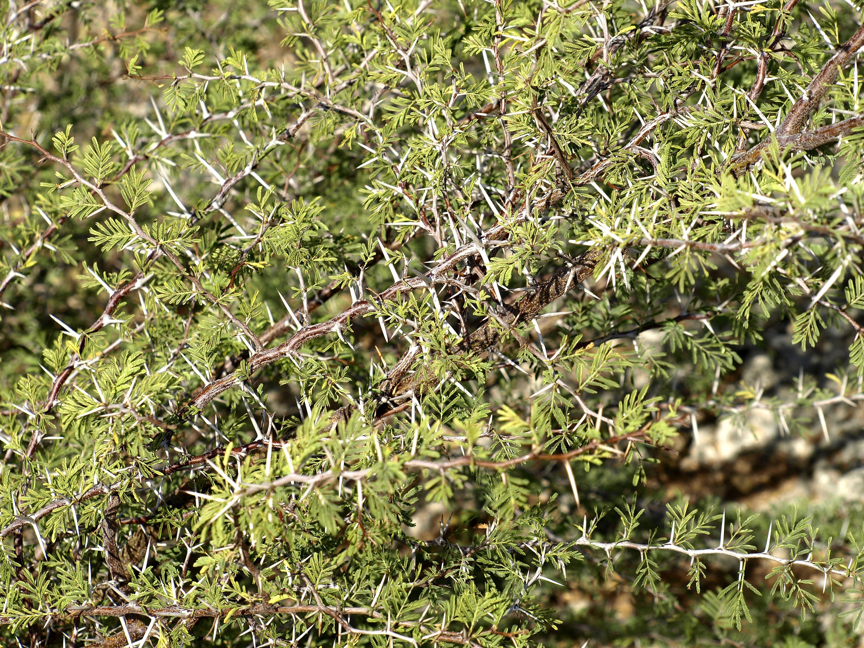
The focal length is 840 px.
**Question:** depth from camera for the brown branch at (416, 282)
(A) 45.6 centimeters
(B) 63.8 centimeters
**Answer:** (A) 45.6 centimeters

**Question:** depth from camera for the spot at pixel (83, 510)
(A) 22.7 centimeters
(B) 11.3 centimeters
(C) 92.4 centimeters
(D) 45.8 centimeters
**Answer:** (D) 45.8 centimeters

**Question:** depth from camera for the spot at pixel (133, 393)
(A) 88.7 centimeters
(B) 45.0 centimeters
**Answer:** (B) 45.0 centimeters

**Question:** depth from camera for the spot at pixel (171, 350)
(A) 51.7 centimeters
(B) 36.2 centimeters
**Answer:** (A) 51.7 centimeters

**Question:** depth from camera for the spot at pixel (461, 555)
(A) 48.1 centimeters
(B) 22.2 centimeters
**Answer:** (A) 48.1 centimeters

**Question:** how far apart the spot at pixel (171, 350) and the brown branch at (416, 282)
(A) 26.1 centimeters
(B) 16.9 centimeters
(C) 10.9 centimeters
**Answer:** (B) 16.9 centimeters

